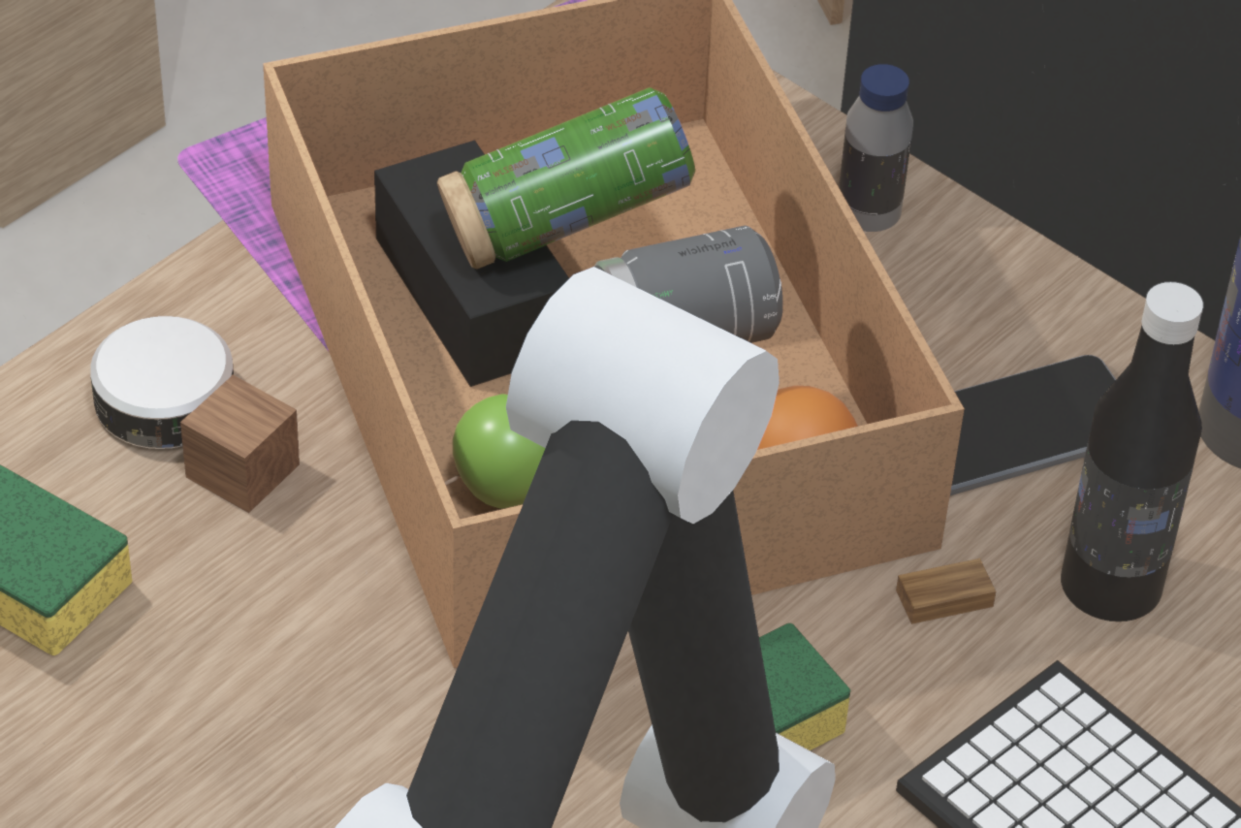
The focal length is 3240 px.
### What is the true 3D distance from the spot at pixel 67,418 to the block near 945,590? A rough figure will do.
The distance separating the spot at pixel 67,418 and the block near 945,590 is roughly 0.5 m.

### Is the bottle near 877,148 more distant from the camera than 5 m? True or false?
false

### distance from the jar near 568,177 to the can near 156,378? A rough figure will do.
The real-world distance between the jar near 568,177 and the can near 156,378 is approximately 0.3 m.

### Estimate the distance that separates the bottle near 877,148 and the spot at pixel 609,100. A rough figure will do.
Between the bottle near 877,148 and the spot at pixel 609,100, the distance is 0.2 m.

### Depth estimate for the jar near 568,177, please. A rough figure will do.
From the viewpoint of this photo, the jar near 568,177 is 1.9 m away.

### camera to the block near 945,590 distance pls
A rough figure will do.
The camera's distance to the block near 945,590 comes out to 1.9 m.

